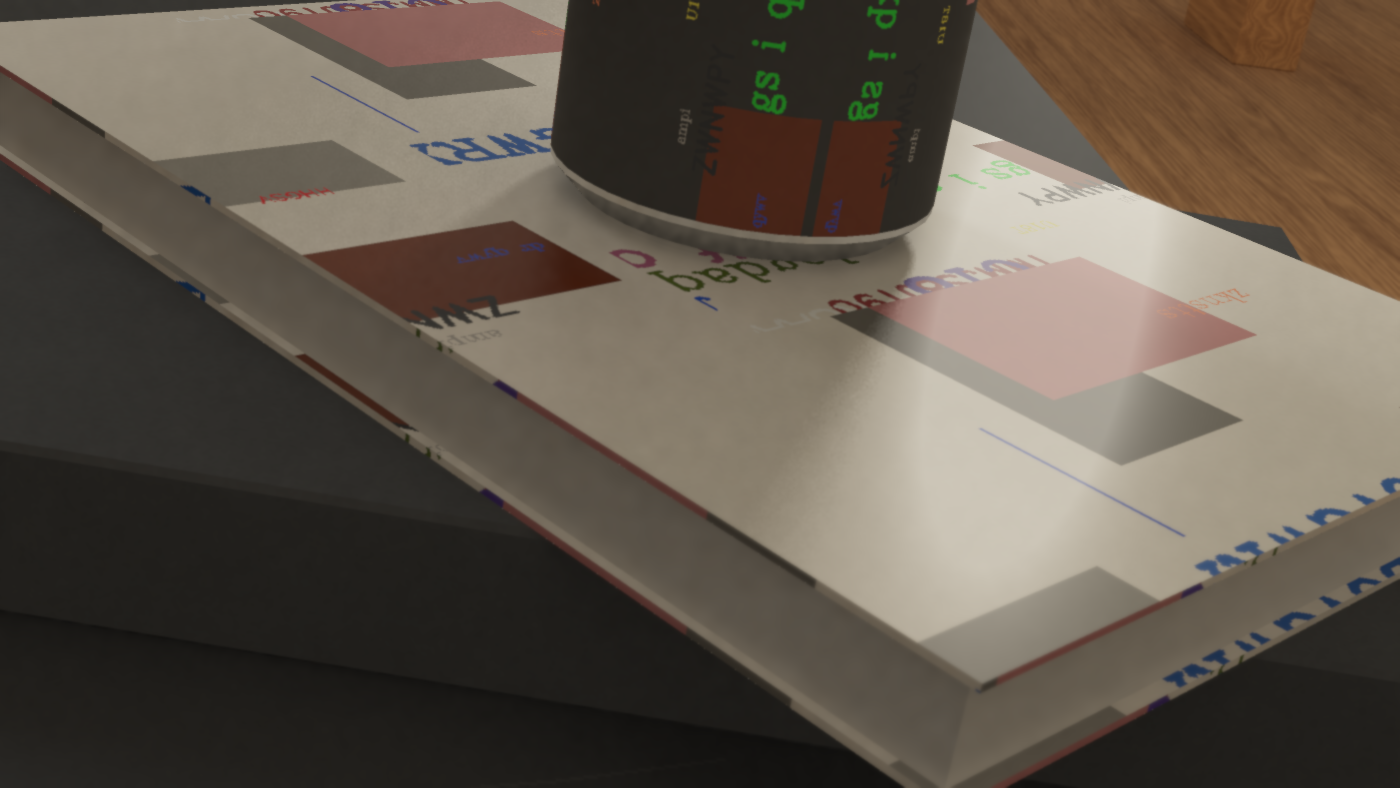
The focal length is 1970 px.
[request] Tell me if the surface at x=1063, y=197 is nearer to the camera than 400 millimetres. Return JSON.
[reply] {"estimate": true}
[request] What's the range from the camera to the surface at x=690, y=575? (Unit: mm) Return JSON.
[reply] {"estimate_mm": 193}
[request] How far is the surface at x=1063, y=197 away from the surface at x=586, y=66? (Unit: mm) Return JSON.
[reply] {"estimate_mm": 84}
[request] What distance separates the surface at x=586, y=66 from the camera? (Unit: mm) Return JSON.
[reply] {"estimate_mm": 250}
